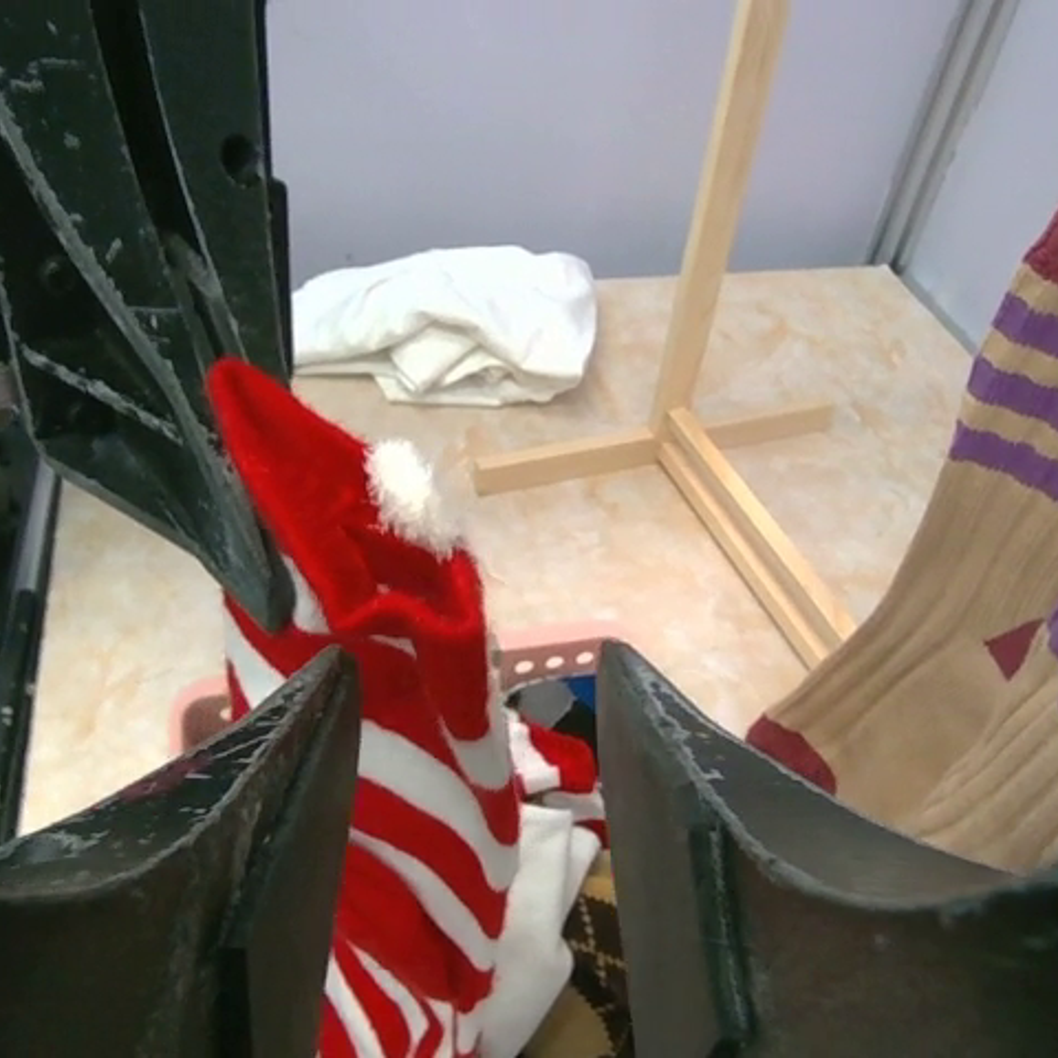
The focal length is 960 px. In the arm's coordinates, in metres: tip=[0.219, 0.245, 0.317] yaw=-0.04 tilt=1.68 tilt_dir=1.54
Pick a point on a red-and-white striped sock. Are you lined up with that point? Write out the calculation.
Red-and-white striped sock: pixel (474, 781)
Where the gripper would land, going straight down: (479, 667)
Error right in the picture ≈ 0.002 m
Error up in the picture ≈ -0.005 m
Picture right, in the arm's axes = (cos(yaw), sin(yaw)) = (cos(-0.04), sin(-0.04)) = (0.999, -0.040)
Picture up, in the arm's axes = (-sin(yaw), cos(yaw)) = (0.040, 0.999)
Move = error right × picture right + error up × picture up = 0.002 × (0.999, -0.040) + (-0.005) × (0.040, 0.999) = (0.002, -0.005) m
New position = tip + move = (0.219, 0.245) + (0.002, -0.005) = (0.221, 0.240) m
Length of the move = √(0.002² + (-0.005)²) = 0.005 m
Lined up (within 0.02 m)? 0.005 < 0.02, so yes
